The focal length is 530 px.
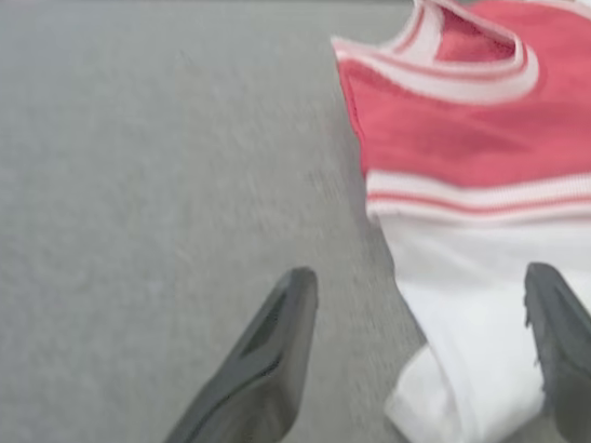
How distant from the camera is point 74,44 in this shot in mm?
305

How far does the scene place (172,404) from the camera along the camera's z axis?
5.94 inches

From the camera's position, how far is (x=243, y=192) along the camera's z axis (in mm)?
210

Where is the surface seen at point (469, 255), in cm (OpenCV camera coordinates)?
(5.8, 1.1, 17.1)

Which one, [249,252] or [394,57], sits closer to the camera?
[249,252]

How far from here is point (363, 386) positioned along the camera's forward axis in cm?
15.2

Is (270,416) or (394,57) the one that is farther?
(394,57)

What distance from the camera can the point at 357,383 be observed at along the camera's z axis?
0.152m

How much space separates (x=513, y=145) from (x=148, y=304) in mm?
142

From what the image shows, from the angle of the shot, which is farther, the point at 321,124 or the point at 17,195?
the point at 321,124

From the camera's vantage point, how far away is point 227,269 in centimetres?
18.3

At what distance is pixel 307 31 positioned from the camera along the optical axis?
1.074 ft

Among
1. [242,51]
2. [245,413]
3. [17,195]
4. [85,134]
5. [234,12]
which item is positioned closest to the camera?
[245,413]

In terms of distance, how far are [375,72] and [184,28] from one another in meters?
0.153

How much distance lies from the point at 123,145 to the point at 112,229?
4.9 centimetres

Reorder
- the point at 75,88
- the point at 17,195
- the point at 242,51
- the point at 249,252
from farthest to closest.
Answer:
the point at 242,51 → the point at 75,88 → the point at 17,195 → the point at 249,252

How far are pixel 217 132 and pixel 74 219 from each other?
68 mm

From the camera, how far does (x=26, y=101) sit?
26.0cm

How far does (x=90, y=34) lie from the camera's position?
0.317 meters

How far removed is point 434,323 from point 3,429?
0.385ft

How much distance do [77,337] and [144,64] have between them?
16.5cm

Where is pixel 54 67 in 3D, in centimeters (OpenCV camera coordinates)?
(-11.3, -7.4, 28.4)

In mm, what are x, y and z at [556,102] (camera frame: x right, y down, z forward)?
(112, -52, 212)
